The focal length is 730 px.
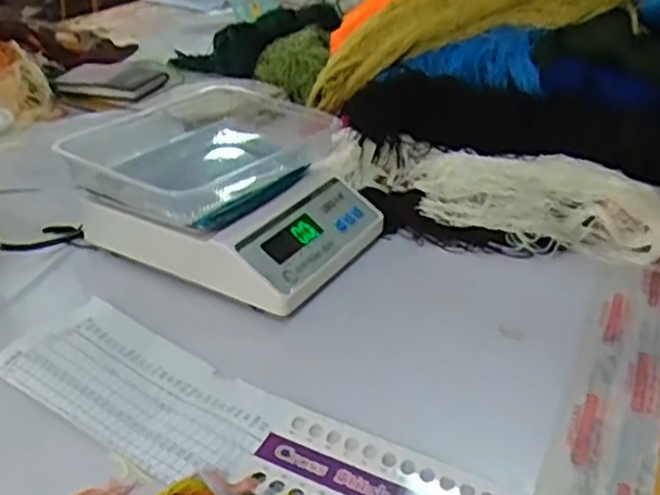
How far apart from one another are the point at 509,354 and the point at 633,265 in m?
0.205

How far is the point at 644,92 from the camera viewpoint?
0.808 meters

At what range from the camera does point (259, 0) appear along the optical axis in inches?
55.71

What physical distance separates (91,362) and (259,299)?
14.8cm

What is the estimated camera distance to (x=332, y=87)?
961 mm

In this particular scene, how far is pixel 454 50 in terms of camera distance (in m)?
0.862

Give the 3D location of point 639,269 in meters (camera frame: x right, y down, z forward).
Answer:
(0.320, 0.023, 0.757)

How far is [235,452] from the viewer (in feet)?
1.615

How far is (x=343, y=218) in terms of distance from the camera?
0.728 metres

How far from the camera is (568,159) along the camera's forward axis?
2.536ft

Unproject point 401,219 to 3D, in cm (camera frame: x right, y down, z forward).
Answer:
(7.6, -2.9, 77.5)

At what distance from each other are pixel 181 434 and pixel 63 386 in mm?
102

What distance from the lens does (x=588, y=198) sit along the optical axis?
2.523ft

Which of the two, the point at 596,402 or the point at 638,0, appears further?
the point at 638,0

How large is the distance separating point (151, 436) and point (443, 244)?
380 millimetres

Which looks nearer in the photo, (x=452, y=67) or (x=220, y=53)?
(x=452, y=67)

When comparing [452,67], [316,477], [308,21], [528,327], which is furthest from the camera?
[308,21]

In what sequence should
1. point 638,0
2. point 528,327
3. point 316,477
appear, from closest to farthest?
point 316,477, point 528,327, point 638,0

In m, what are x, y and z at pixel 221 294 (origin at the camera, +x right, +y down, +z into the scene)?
(-0.098, 0.043, 0.655)

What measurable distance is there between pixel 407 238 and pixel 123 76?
50.7 centimetres

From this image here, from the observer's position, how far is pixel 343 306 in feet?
2.193

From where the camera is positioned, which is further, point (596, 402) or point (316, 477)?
point (596, 402)

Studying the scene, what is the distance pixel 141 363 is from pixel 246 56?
699 millimetres
